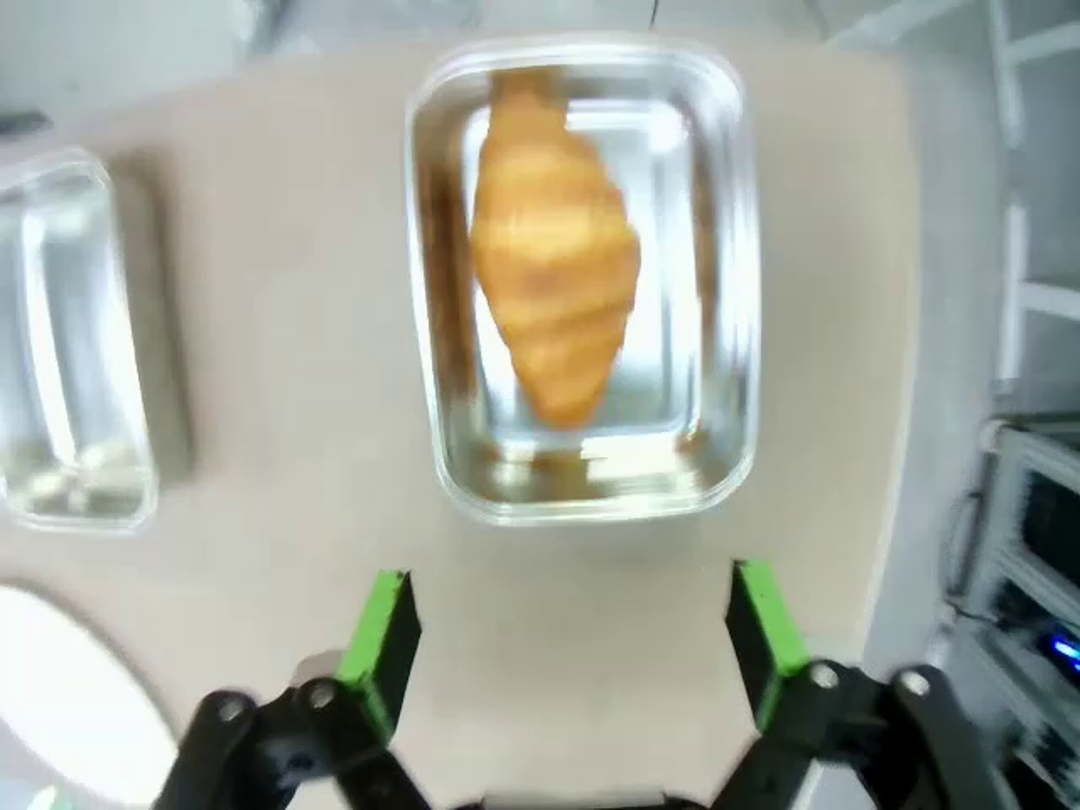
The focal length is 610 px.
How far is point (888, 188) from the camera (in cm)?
25.6
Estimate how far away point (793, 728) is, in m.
0.081
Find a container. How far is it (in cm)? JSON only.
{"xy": [581, 481], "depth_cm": 26.8}
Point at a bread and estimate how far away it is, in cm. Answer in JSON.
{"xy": [554, 269], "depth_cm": 22.5}
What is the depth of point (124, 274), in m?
0.219
